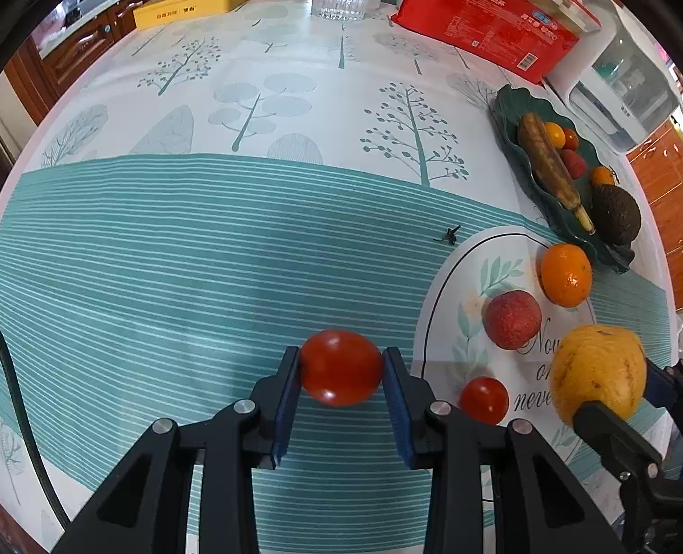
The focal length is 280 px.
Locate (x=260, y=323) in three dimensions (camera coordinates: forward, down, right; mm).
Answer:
(129, 22, -39)

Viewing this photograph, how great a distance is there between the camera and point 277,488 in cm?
10.4

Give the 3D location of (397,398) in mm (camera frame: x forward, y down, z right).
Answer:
(85, 40, 19)

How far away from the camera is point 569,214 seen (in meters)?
0.157

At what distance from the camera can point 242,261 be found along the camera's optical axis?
13.6cm

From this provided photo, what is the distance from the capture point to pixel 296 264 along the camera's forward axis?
0.141 metres

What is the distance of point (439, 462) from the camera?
5.8 cm

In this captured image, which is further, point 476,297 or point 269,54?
point 269,54

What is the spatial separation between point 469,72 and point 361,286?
0.328m

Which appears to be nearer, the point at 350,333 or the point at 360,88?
the point at 350,333

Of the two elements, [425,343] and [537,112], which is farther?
[537,112]

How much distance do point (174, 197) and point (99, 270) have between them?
6.6 centimetres

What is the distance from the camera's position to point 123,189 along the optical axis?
13.6 cm

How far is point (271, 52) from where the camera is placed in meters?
0.202

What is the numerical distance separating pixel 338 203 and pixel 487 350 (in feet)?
0.404

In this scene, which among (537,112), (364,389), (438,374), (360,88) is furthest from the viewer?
(537,112)

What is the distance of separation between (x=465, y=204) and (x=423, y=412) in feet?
0.483

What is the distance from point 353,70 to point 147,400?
29.6 cm

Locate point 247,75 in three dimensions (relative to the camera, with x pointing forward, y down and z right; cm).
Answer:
(18.4, -17.6, -8.1)

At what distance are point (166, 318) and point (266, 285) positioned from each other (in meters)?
0.056

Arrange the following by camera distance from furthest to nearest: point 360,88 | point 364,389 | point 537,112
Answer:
point 537,112 > point 360,88 > point 364,389

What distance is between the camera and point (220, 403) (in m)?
0.113

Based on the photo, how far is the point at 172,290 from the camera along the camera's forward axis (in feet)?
0.410
